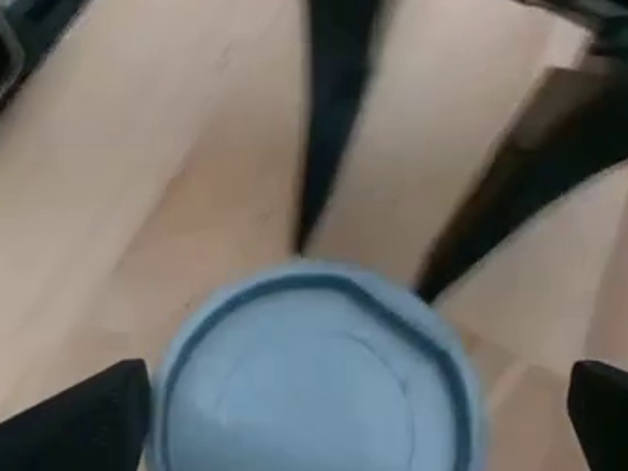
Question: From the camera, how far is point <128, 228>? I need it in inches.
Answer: 7.0 inches

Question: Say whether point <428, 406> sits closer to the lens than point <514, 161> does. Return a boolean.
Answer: true

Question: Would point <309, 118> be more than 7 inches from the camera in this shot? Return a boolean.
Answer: false

